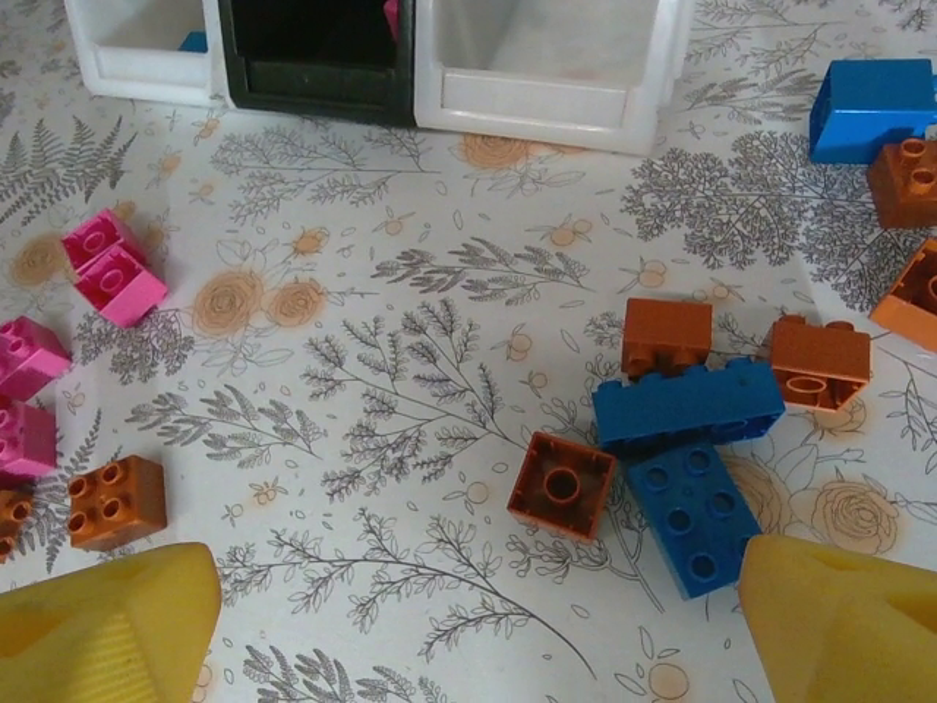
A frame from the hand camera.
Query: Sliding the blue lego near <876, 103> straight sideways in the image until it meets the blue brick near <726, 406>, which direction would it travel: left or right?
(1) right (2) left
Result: 2
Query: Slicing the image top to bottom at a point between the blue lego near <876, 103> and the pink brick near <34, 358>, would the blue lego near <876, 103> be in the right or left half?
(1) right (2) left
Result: 1
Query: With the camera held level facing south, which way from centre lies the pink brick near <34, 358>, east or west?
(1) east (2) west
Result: 1
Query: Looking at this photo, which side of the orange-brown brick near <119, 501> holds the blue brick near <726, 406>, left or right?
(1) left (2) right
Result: 2
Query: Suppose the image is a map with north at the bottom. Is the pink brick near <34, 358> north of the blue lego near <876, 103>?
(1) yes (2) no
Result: 1
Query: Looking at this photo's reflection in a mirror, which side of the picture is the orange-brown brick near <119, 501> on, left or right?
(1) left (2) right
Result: 2
